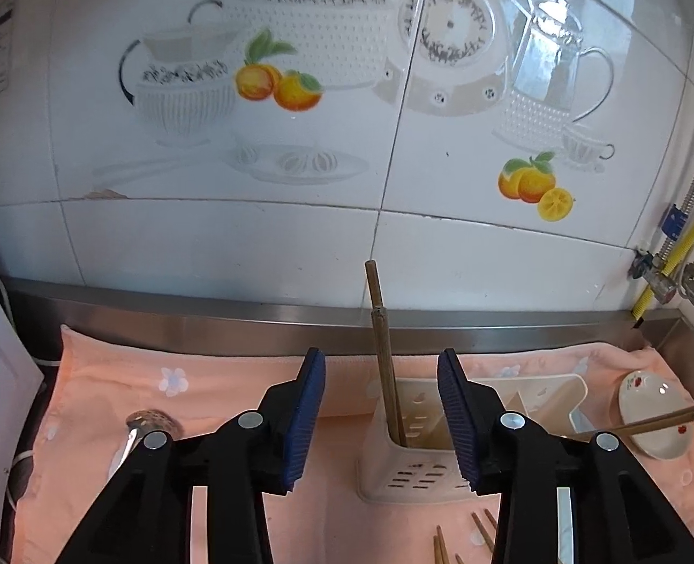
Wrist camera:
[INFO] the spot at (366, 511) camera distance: 10.5 inches
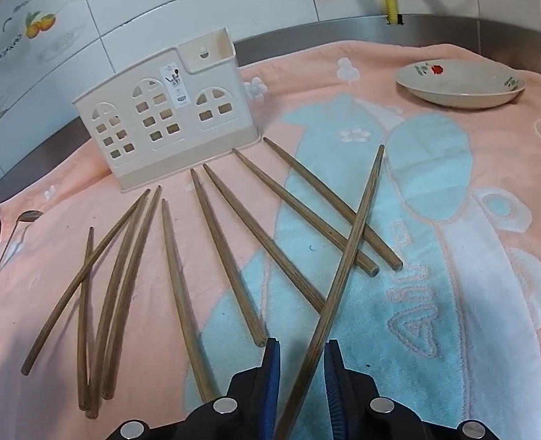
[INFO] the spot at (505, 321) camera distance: 4.4 inches
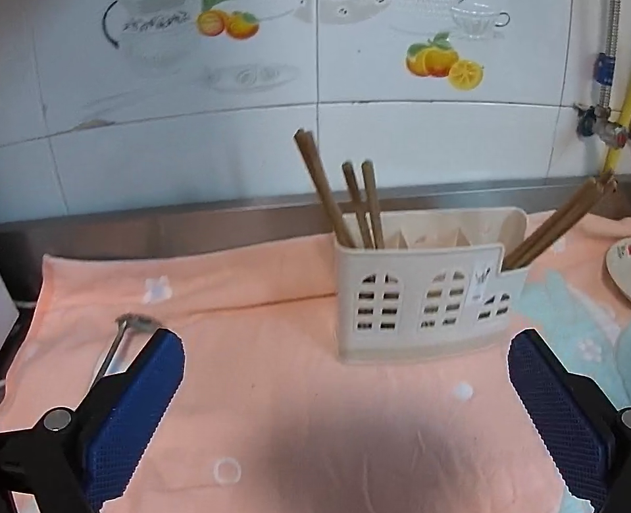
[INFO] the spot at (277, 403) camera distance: 14.6 inches
